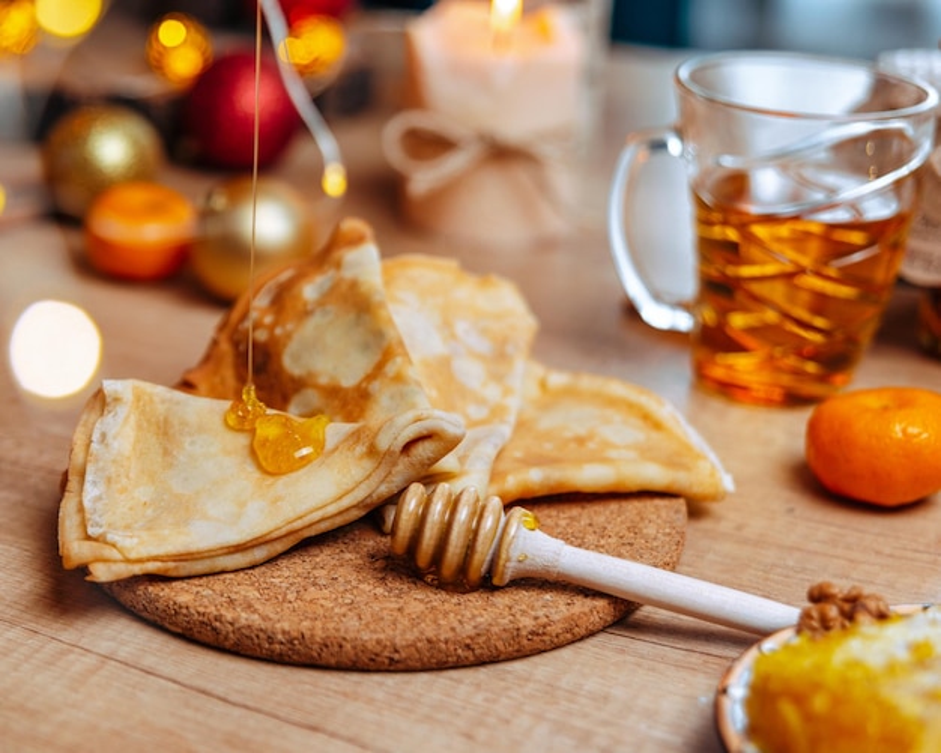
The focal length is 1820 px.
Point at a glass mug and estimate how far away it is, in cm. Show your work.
Pixel: (782, 215)
Edge pixels: (746, 399), (815, 59)
Size in the image = sqrt((815 - 746)**2 + (399 - 59)**2) = 347 px
Actual size ~ 12.8 cm
Distance = focal length * actual size / size in the image = 1820 * 12.8 / 347 = 67.1 cm
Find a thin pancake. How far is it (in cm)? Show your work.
Pixel: (218, 486)
Edge pixels: (62, 501), (459, 441)
Size in the image = sqrt((459 - 62)**2 + (501 - 441)**2) = 402 px
Actual size ~ 11.9 cm
Distance = focal length * actual size / size in the image = 1820 * 11.9 / 402 = 53.9 cm
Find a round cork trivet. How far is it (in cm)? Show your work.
Pixel: (402, 607)
Edge pixels: (122, 603), (677, 558)
Size in the image = sqrt((677 - 122)**2 + (603 - 558)**2) = 557 px
Actual size ~ 16.2 cm
Distance = focal length * actual size / size in the image = 1820 * 16.2 / 557 = 52.9 cm
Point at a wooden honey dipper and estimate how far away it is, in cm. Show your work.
Pixel: (535, 553)
Edge pixels: (394, 517), (794, 622)
Size in the image = sqrt((794 - 394)**2 + (622 - 517)**2) = 414 px
Actual size ~ 12.0 cm
Distance = focal length * actual size / size in the image = 1820 * 12.0 / 414 = 52.8 cm
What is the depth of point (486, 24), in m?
0.845
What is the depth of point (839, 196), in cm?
65.3
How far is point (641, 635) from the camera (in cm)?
54.1
